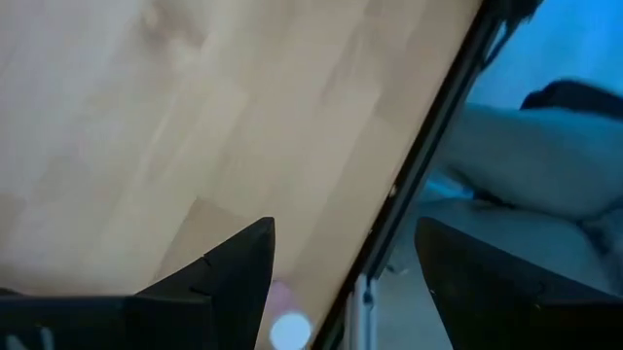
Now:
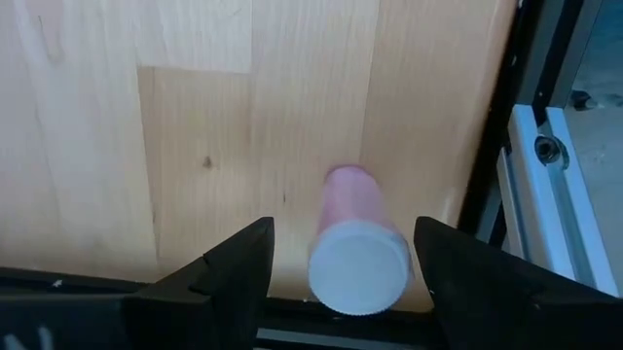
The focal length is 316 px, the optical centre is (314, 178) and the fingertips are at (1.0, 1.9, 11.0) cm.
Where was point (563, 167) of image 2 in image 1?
[370, 309]
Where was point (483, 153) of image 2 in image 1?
[343, 289]
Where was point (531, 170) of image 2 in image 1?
[359, 307]
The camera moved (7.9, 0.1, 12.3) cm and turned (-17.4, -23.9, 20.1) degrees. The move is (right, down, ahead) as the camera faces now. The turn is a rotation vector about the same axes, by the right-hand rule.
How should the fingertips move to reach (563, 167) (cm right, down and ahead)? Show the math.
Match in image 1: (370, 309)
Lens distortion: small, but the point shifts too little to triangulate reliably
Estimated depth ≈ 11.2 cm
Right of the camera = (x - centre x) × depth / focal length = (563 - 314) × 11.2 / 316 = 8.8 cm
Down from the camera = (y - centre y) × depth / focal length = (167 - 178) × 11.2 / 316 = -0.4 cm
Offset = (right, down, depth) - fingertips = (8.8, -0.4, 11.2) - (1.0, 1.9, 11.0) = (7.8, -2.3, 0.2) cm
Between the fingers? no
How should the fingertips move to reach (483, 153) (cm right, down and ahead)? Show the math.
Match in image 1: (343, 289)
Lens distortion: small, but the point shifts too little to triangulate reliably
Estimated depth ≈ 13.5 cm
Right of the camera = (x - centre x) × depth / focal length = (483 - 314) × 13.5 / 316 = 7.2 cm
Down from the camera = (y - centre y) × depth / focal length = (153 - 178) × 13.5 / 316 = -1.1 cm
Offset = (right, down, depth) - fingertips = (7.2, -1.1, 13.5) - (1.0, 1.9, 11.0) = (6.2, -3.0, 2.5) cm
Between the fingers? no
